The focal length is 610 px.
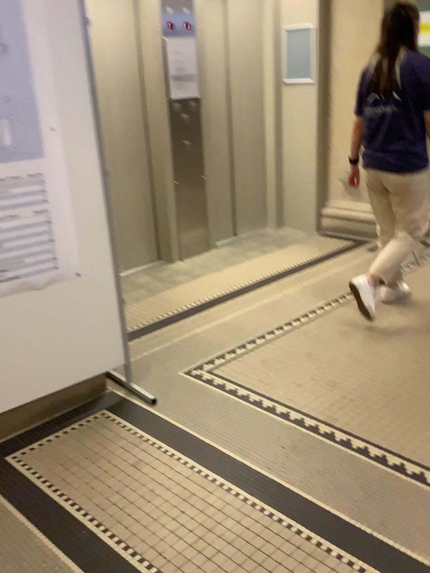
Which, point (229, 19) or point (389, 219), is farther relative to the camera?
point (229, 19)

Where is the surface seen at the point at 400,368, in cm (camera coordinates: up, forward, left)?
(-41, 305, -94)

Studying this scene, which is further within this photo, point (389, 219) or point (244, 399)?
point (389, 219)

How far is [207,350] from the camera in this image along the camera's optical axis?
3372mm

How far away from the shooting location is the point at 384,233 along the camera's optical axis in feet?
12.2

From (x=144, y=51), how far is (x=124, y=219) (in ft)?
4.06

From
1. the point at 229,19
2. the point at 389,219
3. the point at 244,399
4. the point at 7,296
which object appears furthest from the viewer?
the point at 229,19

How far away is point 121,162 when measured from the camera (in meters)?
4.59

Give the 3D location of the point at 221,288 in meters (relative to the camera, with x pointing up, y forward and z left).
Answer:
(-0.01, 4.34, -0.05)

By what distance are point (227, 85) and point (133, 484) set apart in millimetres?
3606

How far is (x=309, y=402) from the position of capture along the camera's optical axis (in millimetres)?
2799

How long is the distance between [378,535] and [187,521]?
2.09ft

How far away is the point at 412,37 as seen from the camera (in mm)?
3238

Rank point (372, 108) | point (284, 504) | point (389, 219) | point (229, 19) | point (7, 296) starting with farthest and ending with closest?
point (229, 19) > point (389, 219) > point (372, 108) > point (7, 296) > point (284, 504)

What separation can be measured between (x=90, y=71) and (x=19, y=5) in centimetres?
37

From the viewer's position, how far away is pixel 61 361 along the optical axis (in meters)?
2.72

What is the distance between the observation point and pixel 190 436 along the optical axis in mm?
2589

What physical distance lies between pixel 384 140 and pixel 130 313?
1875 millimetres

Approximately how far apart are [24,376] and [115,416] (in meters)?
0.45

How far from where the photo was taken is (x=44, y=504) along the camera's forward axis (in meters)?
2.21

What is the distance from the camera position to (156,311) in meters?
3.99

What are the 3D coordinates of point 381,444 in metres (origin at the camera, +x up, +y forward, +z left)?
(-0.64, 2.46, -0.67)

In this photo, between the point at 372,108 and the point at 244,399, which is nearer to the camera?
the point at 244,399
